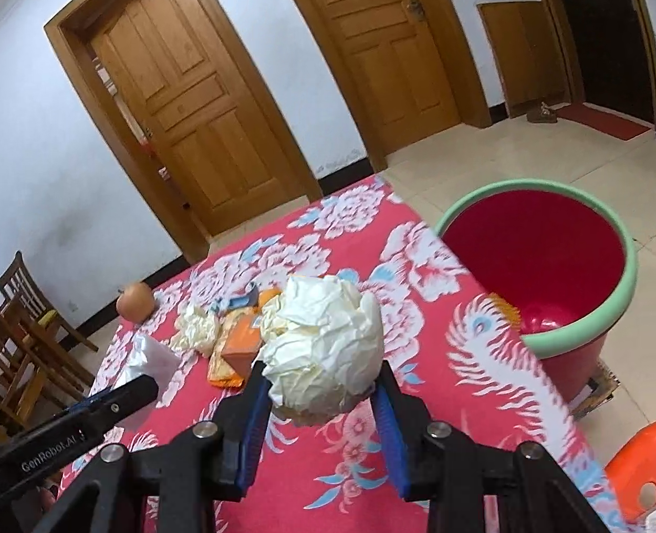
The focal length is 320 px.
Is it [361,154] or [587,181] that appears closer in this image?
[587,181]

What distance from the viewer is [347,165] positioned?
193.6cm

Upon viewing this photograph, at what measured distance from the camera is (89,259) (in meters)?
1.810

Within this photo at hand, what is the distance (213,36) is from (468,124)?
73.35 inches

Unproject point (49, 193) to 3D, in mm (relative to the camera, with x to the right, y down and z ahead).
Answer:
(-1829, -527, 1502)

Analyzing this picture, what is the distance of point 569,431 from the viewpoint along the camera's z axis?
13.4cm

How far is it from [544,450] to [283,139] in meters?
1.913

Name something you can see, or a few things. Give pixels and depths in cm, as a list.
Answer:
- red bin (576, 338): 19.1 cm

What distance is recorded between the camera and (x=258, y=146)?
6.420ft

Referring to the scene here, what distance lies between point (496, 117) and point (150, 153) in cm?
248.9

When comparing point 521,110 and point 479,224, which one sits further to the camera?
point 521,110

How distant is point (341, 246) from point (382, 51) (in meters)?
2.014

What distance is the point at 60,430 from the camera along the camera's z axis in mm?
92

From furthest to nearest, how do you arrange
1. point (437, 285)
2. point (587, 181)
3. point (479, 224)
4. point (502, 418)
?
point (587, 181) → point (479, 224) → point (437, 285) → point (502, 418)

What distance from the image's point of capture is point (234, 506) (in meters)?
0.182

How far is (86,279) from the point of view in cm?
186.6

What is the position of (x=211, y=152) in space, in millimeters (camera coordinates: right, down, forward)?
(-765, -770, 1963)

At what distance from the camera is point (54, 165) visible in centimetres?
143.6
